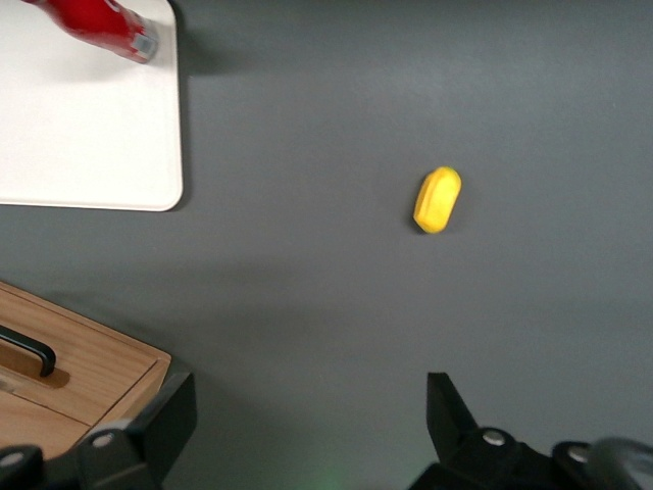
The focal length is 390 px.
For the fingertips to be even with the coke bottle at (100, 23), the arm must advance 0.254 m.
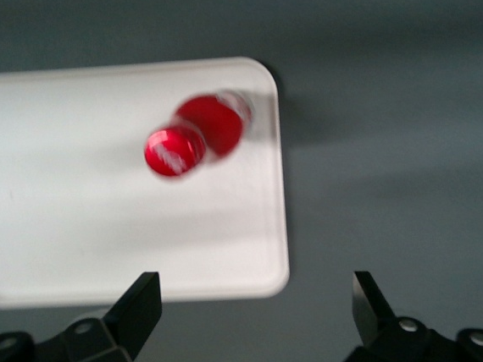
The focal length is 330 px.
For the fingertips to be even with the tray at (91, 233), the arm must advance 0.212 m.
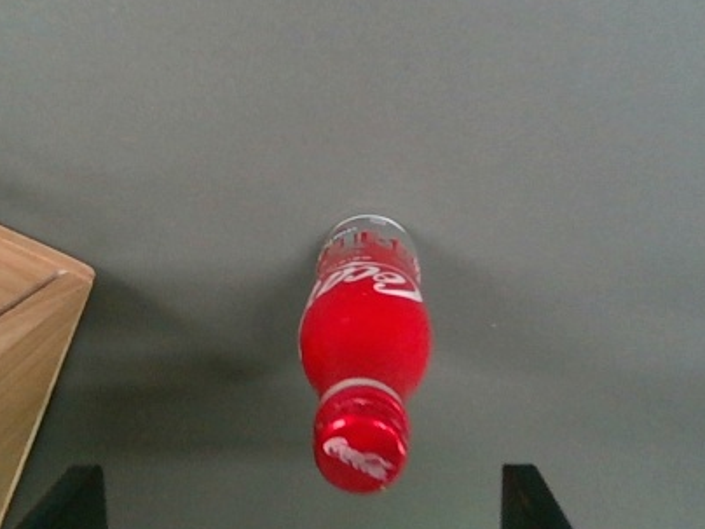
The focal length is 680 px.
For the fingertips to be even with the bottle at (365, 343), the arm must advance 0.080 m.
